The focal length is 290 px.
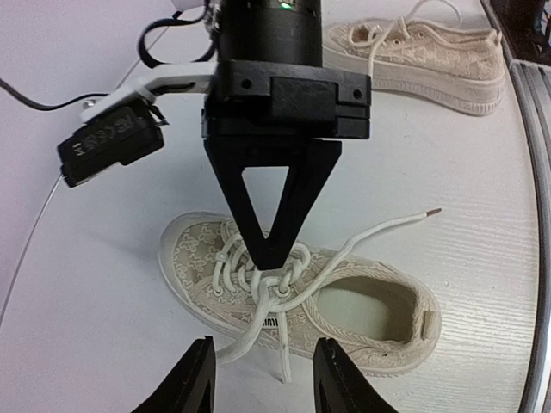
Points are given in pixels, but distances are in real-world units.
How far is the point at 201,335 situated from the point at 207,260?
2.97 inches

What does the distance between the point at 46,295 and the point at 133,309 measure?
0.646 ft

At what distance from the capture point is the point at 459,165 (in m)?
0.248

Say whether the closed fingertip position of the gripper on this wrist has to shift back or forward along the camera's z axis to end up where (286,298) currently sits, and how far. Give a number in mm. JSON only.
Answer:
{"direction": "forward", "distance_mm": 76}

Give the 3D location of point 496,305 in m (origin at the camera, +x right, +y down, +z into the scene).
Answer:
(0.190, 0.087, 0.182)

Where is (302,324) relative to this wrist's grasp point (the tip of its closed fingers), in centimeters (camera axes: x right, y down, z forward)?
(2.1, 2.3, 7.2)

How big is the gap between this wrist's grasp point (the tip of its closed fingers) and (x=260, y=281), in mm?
80

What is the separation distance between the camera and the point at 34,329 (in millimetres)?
319

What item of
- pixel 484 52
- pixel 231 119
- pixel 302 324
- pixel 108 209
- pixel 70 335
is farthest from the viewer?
pixel 108 209

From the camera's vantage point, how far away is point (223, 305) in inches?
8.13

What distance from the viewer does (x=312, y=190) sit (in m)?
0.150

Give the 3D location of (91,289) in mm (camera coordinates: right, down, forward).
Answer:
(-225, 113, 316)

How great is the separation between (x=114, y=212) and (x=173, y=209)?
105mm

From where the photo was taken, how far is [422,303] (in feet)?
0.446

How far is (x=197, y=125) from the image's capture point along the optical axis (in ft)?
1.273

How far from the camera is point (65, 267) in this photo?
351 mm

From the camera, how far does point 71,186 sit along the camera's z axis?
12.2 centimetres

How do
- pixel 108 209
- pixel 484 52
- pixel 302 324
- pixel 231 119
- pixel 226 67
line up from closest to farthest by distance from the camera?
1. pixel 226 67
2. pixel 231 119
3. pixel 302 324
4. pixel 484 52
5. pixel 108 209

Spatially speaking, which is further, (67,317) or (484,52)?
(67,317)

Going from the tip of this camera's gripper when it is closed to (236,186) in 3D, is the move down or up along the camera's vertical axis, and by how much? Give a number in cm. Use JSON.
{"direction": "up", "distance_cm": 5.9}

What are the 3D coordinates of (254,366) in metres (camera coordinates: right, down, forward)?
(-0.012, 0.142, 0.224)

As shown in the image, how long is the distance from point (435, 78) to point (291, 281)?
0.260 m

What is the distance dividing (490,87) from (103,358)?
1.697 feet

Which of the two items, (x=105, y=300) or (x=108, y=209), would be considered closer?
(x=105, y=300)

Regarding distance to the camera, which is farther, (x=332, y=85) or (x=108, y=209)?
(x=108, y=209)

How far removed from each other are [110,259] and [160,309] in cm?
10.8

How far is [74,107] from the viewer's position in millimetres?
503
